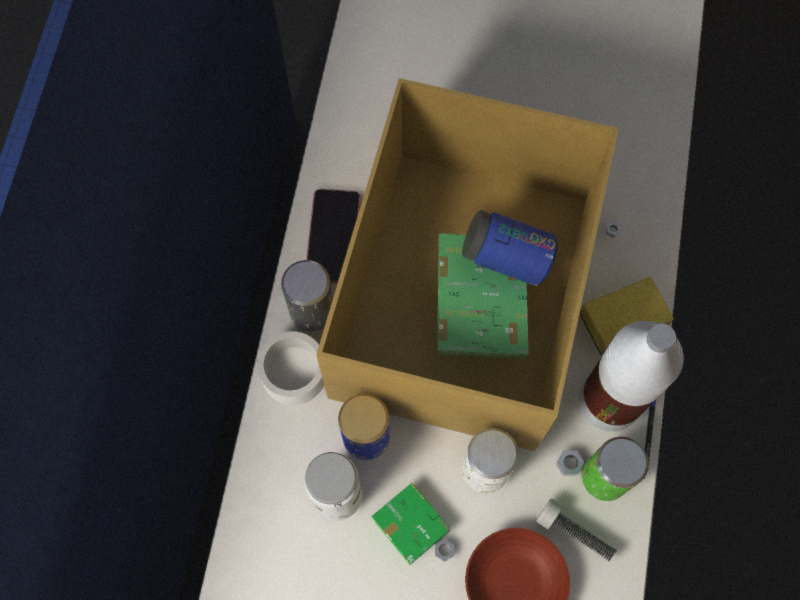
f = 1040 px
**Camera-to-can @ (364, 426) range? No need to be exact.**
approximately 4 feet

**How far from the camera would you say the surface at (478, 559) is? No need to be exact.**
approximately 5 feet

**Give the depth of the jar @ (333, 486) relative to the camera. No need to be exact.**
approximately 4 feet

**Say the depth of the box @ (411, 523). No need to be exact.**
approximately 5 feet

